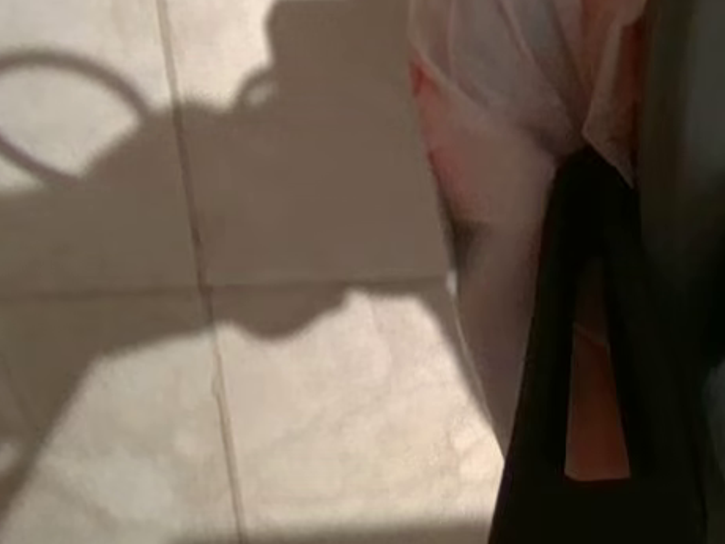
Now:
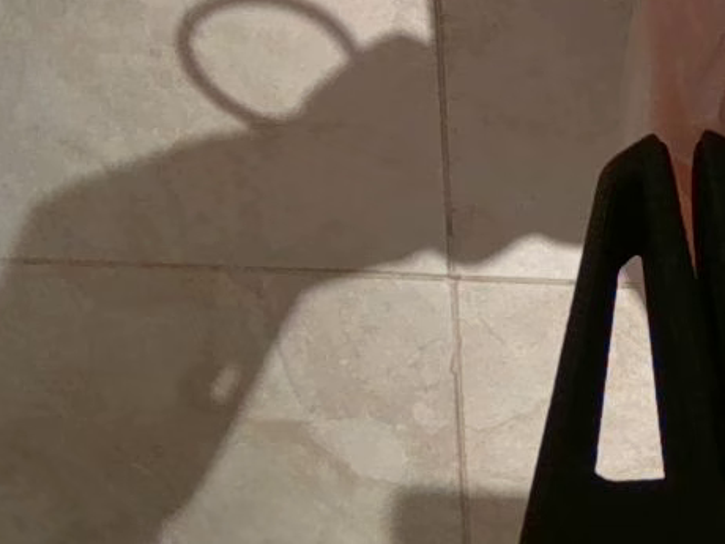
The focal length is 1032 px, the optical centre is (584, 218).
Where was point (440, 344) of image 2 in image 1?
[198, 366]
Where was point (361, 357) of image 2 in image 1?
[109, 388]
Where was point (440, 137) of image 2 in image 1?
[175, 138]
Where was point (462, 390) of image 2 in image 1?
[228, 414]
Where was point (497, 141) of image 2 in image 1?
[240, 138]
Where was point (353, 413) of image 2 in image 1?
[106, 452]
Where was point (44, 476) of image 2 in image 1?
out of view
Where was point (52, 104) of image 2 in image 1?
out of view
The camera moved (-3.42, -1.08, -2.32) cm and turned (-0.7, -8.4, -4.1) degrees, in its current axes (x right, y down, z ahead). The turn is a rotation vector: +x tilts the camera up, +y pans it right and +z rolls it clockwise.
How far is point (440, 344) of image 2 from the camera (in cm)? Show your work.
Same point in image 1: (198, 366)
Lens distortion: small
Without the rotation = (198, 366) rotated by (0.7, 8.4, 4.1) degrees = (354, 326)
Disparity in x = 354 - 440 = -86 px
Pixels from centre = 354 - 584 = -230 px
Depth = (focal length · move right - pixels from centre · move ahead) / disparity = (1032 · (-3.42) - (-230) · (-2.32)) / (-86) = (-3529.44 - 533.6) / (-86) = -4063.04 / (-86) = 47.2 cm
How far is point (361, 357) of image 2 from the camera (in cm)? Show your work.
Same point in image 1: (109, 388)
Lens distortion: small
Without the rotation = (109, 388) rotated by (0.7, 8.4, 4.1) degrees = (273, 339)
Disparity in x = 273 - 361 = -88 px
Pixels from centre = 273 - 584 = -311 px
Depth = (focal length · move right - pixels from centre · move ahead) / disparity = (1032 · (-3.42) - (-311) · (-2.32)) / (-88) = (-3529.44 - 721.52) / (-88) = -4250.96 / (-88) = 48.3 cm
